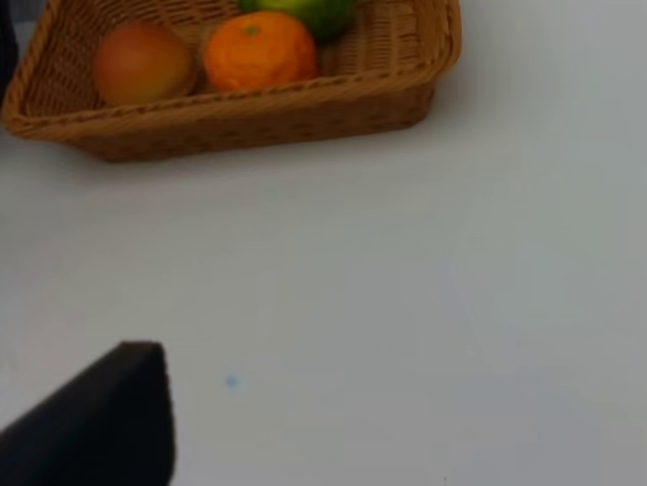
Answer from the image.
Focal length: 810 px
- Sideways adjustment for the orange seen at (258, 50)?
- 11.2 centimetres to the left, more or less.
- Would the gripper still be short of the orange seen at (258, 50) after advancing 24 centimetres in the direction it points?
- Yes.
